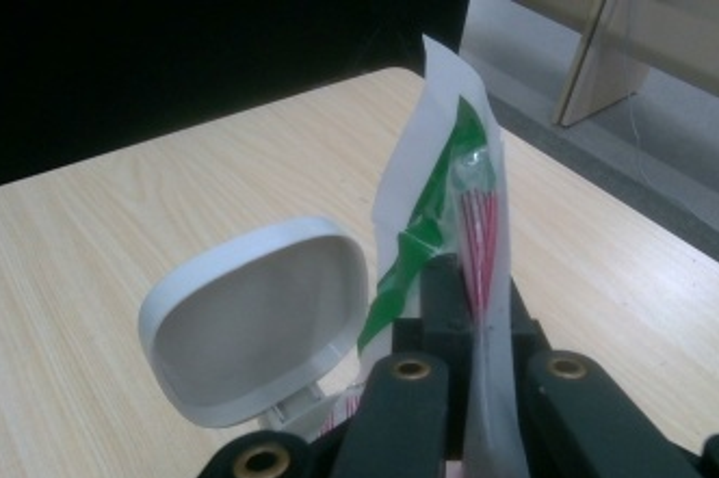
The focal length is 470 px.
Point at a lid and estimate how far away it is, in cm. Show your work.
Position in the image: (252, 319)
Edge pixels: (154, 372), (365, 266)
Apparent size = sqrt((365 - 154)^2 + (372 - 266)^2) = 236 px
Real size ≈ 7.3 cm
Distance from the camera = focal length * real size / apparent size = 470 * 7.3 / 236 = 14.5 cm
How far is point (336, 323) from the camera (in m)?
0.183
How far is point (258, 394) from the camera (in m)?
0.175
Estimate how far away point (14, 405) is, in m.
0.271
